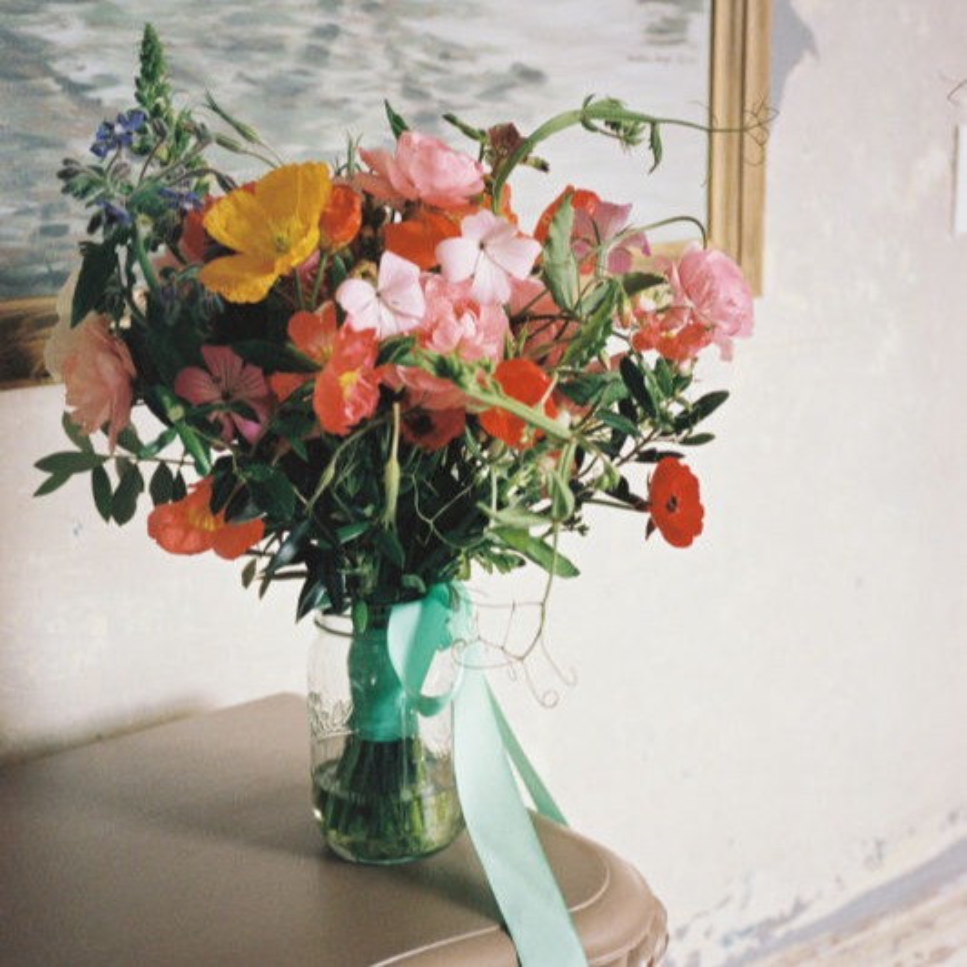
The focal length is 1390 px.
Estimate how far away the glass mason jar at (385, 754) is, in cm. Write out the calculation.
Edges: (348, 617), (375, 864)
Real size ~ 17.6 cm
Size in the image = sqrt((375 - 348)**2 + (864 - 617)**2) = 248 px
Distance from the camera = focal length * real size / size in the image = 1390 * 17.6 / 248 = 98.6 cm
